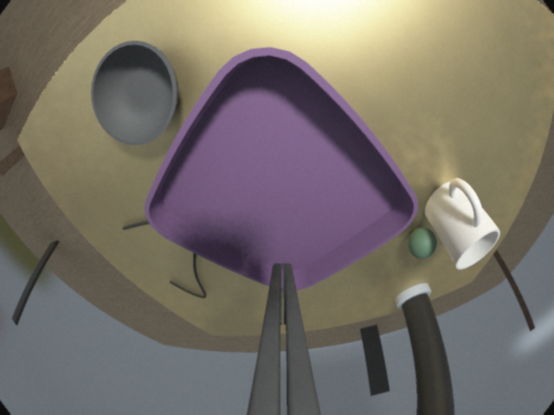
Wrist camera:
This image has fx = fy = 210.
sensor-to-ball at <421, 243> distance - 8.6 in
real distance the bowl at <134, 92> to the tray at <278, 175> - 5.9 in
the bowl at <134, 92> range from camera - 5.1 in
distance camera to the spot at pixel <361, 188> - 7.8 in
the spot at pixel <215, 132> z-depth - 6.3 in
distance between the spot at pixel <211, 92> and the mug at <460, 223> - 10.0 in
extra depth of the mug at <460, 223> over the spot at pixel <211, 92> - 1.9 in
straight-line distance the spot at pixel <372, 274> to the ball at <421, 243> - 4.8 in
